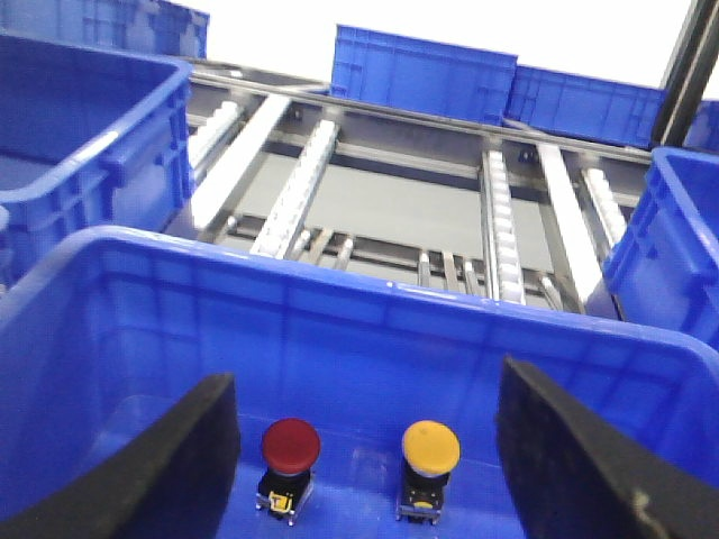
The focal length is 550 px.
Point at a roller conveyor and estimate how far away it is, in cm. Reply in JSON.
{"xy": [494, 225], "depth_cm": 79.4}
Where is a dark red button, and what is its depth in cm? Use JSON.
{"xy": [292, 446], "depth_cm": 36.3}
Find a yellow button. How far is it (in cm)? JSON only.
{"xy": [430, 447], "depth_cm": 37.3}
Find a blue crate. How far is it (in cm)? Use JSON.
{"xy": [337, 291], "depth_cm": 36.9}
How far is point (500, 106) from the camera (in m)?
1.346
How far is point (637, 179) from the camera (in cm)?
99.9
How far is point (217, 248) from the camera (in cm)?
37.6
